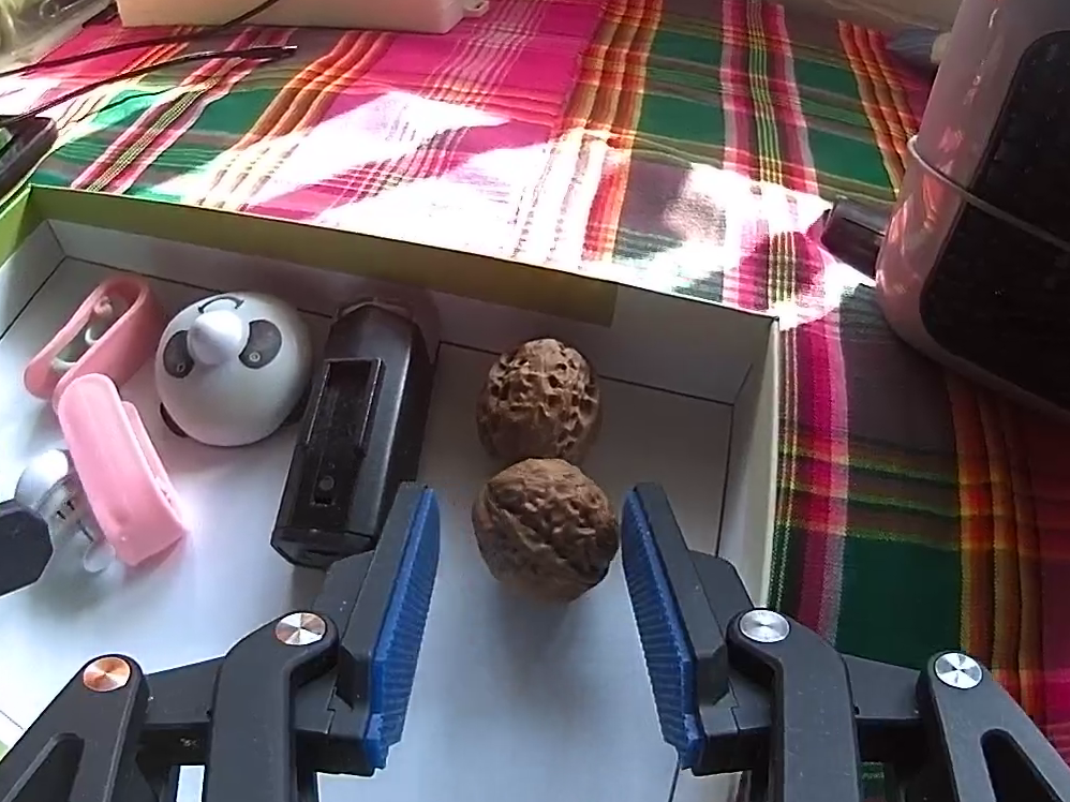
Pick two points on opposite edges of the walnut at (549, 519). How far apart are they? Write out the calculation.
True span: about 2.8 cm
Edge pixels: (515, 589), (576, 467)
Span in pixels = sqrt((576 - 515)^2 + (589 - 467)^2) = 136 px
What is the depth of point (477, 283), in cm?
15.9
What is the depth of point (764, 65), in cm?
30.5
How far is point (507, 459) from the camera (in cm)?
14.1
